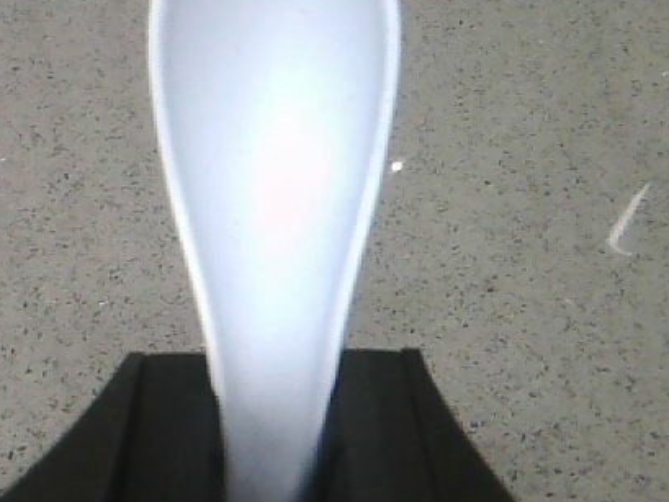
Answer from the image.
Prompt: Given the point at (316, 41) and the point at (22, 185), return the one closer to the camera. Use a full sentence.
Response: Comparing the point at (316, 41) with the point at (22, 185), the nearer to the camera is the point at (316, 41).

Prompt: Camera distance of the point at (161, 20)? Use a full sentence.
Response: From the viewpoint of this photo, the point at (161, 20) is 9.9 centimeters away.

Prompt: The point at (498, 125): more than 30 centimeters from the lens or not? Answer yes or no.
Response: Yes

Prompt: From this vantage point, how far off is the point at (532, 87)? Use a full sentence.
Response: The distance between the lens and the point at (532, 87) is 48.4 centimeters.

Prompt: 19 centimeters: is the point at (484, 337) farther than that from the camera? Answer yes or no.
Response: Yes

Prompt: What distance is the point at (429, 340) from the camera at? Use a full sentence.
Response: The picture puts the point at (429, 340) at a depth of 39.5 centimeters.

